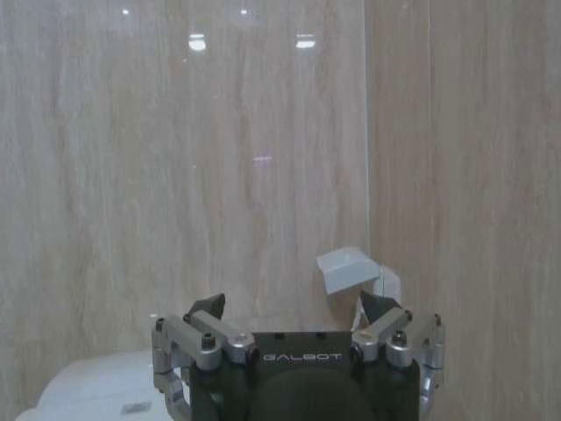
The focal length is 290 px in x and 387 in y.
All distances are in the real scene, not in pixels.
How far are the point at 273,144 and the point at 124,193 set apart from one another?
0.350 meters

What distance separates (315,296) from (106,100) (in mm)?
585

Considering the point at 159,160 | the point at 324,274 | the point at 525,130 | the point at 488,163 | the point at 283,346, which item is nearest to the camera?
the point at 283,346

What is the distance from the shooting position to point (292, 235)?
2.235 feet

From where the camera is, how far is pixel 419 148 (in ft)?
1.580

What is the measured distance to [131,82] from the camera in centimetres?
63.5

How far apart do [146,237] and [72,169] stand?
0.195 metres

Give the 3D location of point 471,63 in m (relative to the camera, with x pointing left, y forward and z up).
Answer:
(-0.247, 0.368, 0.145)

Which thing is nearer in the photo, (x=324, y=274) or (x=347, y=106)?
(x=324, y=274)

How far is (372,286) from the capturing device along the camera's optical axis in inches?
22.16

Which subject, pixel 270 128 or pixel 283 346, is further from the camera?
pixel 270 128

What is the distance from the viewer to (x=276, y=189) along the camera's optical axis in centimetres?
67.1

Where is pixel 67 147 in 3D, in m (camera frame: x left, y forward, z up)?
(0.476, 0.631, 0.107)

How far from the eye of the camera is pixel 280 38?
65.5cm

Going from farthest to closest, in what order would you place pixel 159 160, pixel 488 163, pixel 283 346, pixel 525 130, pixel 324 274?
pixel 159 160
pixel 324 274
pixel 488 163
pixel 525 130
pixel 283 346

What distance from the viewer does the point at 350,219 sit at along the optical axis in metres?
0.688

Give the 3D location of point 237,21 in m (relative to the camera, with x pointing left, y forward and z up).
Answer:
(0.102, 0.647, 0.325)

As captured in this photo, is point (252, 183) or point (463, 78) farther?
point (252, 183)

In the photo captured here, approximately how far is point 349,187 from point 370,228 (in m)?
0.091

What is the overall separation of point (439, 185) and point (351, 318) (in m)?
0.362

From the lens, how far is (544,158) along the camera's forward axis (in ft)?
0.920

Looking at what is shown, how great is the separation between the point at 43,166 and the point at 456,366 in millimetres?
851

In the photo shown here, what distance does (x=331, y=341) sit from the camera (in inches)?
5.59
